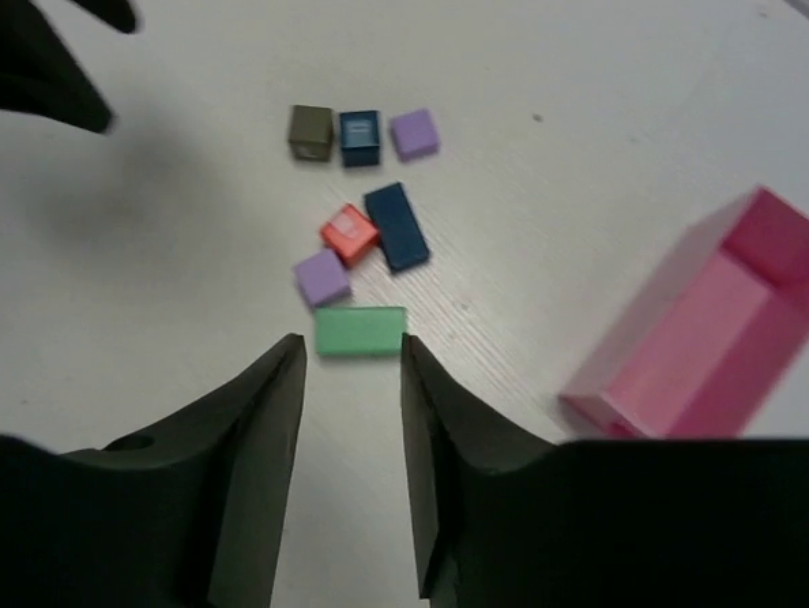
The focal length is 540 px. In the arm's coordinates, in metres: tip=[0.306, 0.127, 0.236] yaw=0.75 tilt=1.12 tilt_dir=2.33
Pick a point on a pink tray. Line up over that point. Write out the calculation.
Pink tray: pixel (706, 341)
Going straight down, the gripper lands at: (368, 388)
Offset right in the image ≈ 0.234 m
Offset up in the image ≈ 0.034 m
Image right, in the arm's axes = (cos(yaw), sin(yaw)) = (cos(0.75), sin(0.75)) = (0.732, 0.682)
Image up, in the arm's axes = (-sin(yaw), cos(yaw)) = (-0.682, 0.732)
Move = offset right * image right + offset up * image up = 0.234 * (0.732, 0.682) + 0.034 * (-0.682, 0.732) = (0.148, 0.184) m
Goal = tip + move = (0.306, 0.127) + (0.148, 0.184) = (0.454, 0.311) m
Distance to move = sqrt(0.148^2 + 0.184^2) = 0.236 m
Lined up before moving (within 0.02 m)? 0.236 >= 0.02, so no
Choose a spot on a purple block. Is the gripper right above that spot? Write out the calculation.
Purple block: pixel (322, 277)
Going straight down, the gripper lands at: (368, 388)
Offset right in the image ≈ -0.031 m
Offset up in the image ≈ 0.071 m
Image right, in the arm's axes = (cos(yaw), sin(yaw)) = (cos(0.75), sin(0.75)) = (0.732, 0.682)
Image up, in the arm's axes = (-sin(yaw), cos(yaw)) = (-0.682, 0.732)
Move = offset right * image right + offset up * image up = -0.031 * (0.732, 0.682) + 0.071 * (-0.682, 0.732) = (-0.071, 0.031) m
Goal = tip + move = (0.306, 0.127) + (-0.071, 0.031) = (0.235, 0.158) m
Distance to move = sqrt((-0.071)^2 + 0.031^2) = 0.077 m
Lined up (within 0.02 m)? 0.077 >= 0.02, so no
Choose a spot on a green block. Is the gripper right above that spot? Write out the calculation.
Green block: pixel (345, 331)
Going straight down, the gripper lands at: (368, 388)
Offset right in the image ≈ -0.015 m
Offset up in the image ≈ 0.036 m
Image right, in the arm's axes = (cos(yaw), sin(yaw)) = (cos(0.75), sin(0.75)) = (0.732, 0.682)
Image up, in the arm's axes = (-sin(yaw), cos(yaw)) = (-0.682, 0.732)
Move = offset right * image right + offset up * image up = -0.015 * (0.732, 0.682) + 0.036 * (-0.682, 0.732) = (-0.036, 0.016) m
Goal = tip + move = (0.306, 0.127) + (-0.036, 0.016) = (0.270, 0.143) m
Distance to move = sqrt((-0.036)^2 + 0.016^2) = 0.039 m
Lined up (within 0.02 m)? 0.039 >= 0.02, so no
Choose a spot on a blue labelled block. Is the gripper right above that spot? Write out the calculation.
Blue labelled block: pixel (388, 206)
Going straight down, the gripper lands at: (368, 388)
Offset right in the image ≈ 0.013 m
Offset up in the image ≈ 0.126 m
Image right, in the arm's axes = (cos(yaw), sin(yaw)) = (cos(0.75), sin(0.75)) = (0.732, 0.682)
Image up, in the arm's axes = (-sin(yaw), cos(yaw)) = (-0.682, 0.732)
Move = offset right * image right + offset up * image up = 0.013 * (0.732, 0.682) + 0.126 * (-0.682, 0.732) = (-0.076, 0.101) m
Goal = tip + move = (0.306, 0.127) + (-0.076, 0.101) = (0.230, 0.228) m
Distance to move = sqrt((-0.076)^2 + 0.101^2) = 0.126 m
Lined up (within 0.02 m)? 0.126 >= 0.02, so no
